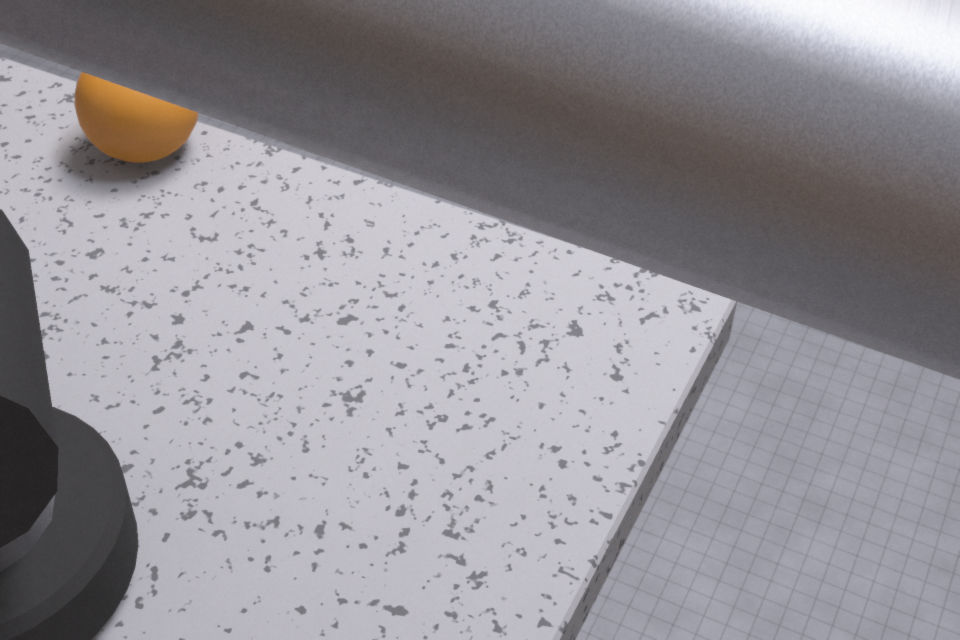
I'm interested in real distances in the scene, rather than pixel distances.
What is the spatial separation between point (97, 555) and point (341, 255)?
210 mm

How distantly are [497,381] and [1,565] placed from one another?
213 millimetres

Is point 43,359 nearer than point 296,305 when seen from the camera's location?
Yes

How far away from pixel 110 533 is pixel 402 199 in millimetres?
248

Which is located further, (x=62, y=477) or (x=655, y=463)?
(x=655, y=463)

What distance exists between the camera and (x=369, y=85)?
0.232 m

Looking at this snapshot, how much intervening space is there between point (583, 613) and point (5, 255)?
0.808 ft

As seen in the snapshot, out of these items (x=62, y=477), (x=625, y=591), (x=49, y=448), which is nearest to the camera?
(x=49, y=448)

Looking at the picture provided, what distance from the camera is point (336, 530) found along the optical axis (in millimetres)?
508

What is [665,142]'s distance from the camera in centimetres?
22.1

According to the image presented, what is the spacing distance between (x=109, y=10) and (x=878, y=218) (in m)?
0.140

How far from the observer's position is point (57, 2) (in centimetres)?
24.3

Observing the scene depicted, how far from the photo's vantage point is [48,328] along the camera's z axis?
58.4 centimetres

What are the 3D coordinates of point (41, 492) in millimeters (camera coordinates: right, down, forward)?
(-135, 53, 407)

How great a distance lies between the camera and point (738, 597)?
1294 millimetres

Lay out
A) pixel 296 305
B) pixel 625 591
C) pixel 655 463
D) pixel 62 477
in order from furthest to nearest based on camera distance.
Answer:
pixel 625 591
pixel 296 305
pixel 655 463
pixel 62 477

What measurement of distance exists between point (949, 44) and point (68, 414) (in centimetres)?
38.0

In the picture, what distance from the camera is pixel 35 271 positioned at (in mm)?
611

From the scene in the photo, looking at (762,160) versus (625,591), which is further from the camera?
(625,591)

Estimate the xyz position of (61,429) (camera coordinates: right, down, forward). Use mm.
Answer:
(-157, 41, 496)

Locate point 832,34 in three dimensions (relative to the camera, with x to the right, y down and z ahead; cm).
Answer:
(5.8, -4.7, 21.7)

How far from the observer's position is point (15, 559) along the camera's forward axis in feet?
1.484

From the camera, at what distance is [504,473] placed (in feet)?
1.736
